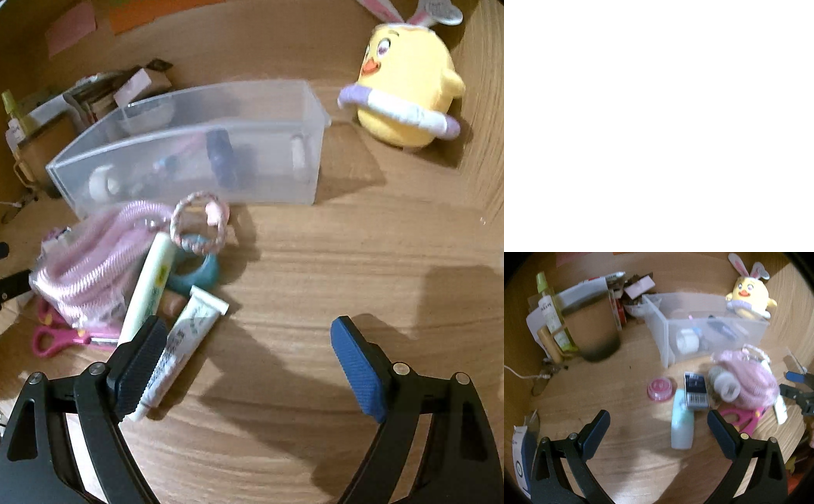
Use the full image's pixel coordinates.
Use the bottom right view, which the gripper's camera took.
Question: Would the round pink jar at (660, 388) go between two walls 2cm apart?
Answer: no

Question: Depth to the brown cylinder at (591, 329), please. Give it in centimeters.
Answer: 15cm from the camera.

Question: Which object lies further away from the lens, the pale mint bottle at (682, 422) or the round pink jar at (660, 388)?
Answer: The more distant is the round pink jar.

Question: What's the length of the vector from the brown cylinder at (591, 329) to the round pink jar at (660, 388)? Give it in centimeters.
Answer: 14cm or so.

